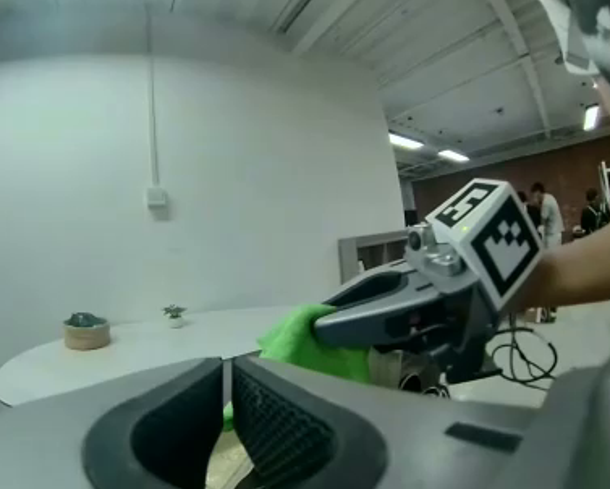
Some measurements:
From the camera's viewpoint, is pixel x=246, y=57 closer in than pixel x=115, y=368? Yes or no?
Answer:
No
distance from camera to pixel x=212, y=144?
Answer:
116 cm
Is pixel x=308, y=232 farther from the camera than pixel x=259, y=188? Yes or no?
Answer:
Yes
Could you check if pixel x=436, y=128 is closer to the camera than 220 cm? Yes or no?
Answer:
No
